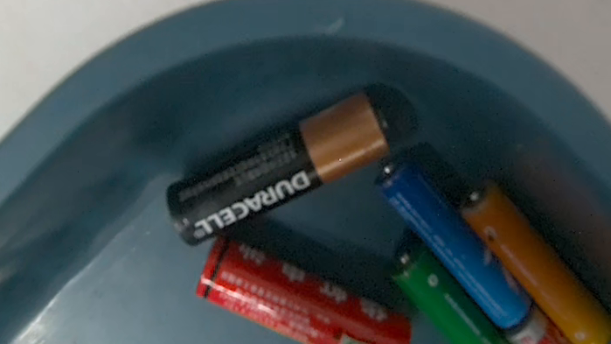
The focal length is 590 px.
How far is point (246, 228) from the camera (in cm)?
13.6
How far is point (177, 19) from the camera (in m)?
0.071
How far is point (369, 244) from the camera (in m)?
0.138
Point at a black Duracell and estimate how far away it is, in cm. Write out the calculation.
Location: (284, 166)
Endpoints: (170, 216), (385, 119)
Apparent size = sqrt((385 - 170)^2 + (216 - 119)^2) = 236 px
Physical size: about 5.0 cm
Distance from the camera = focal length * physical size / apparent size = 590 * 5.0 / 236 = 12.5 cm
